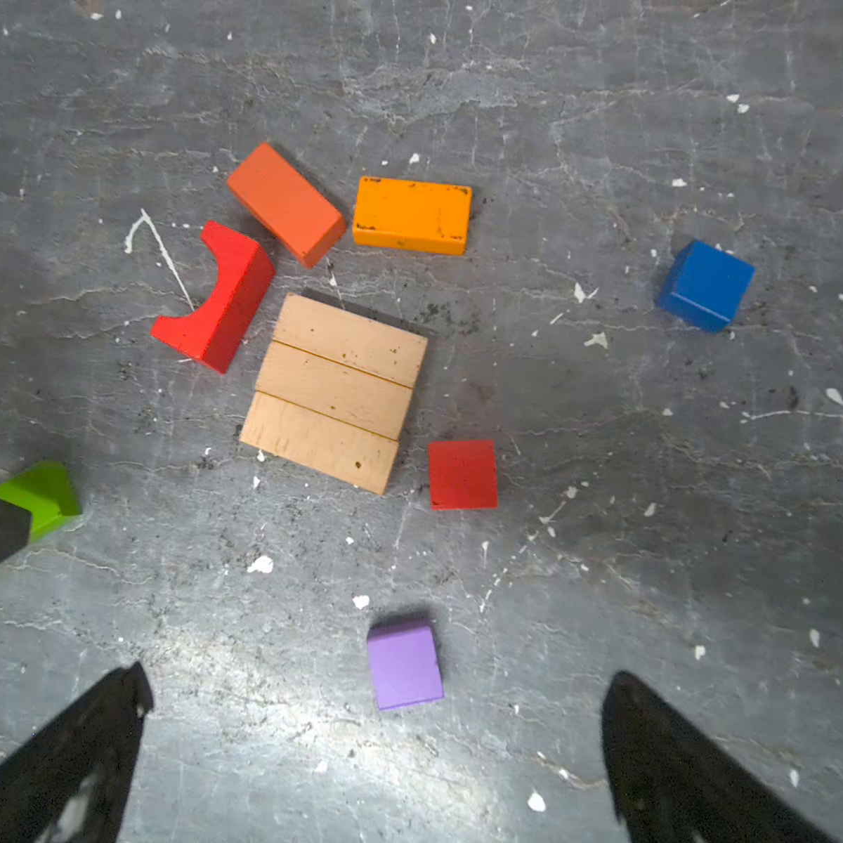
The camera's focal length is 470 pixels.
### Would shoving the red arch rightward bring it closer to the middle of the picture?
yes

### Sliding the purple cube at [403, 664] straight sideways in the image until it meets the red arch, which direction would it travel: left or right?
left

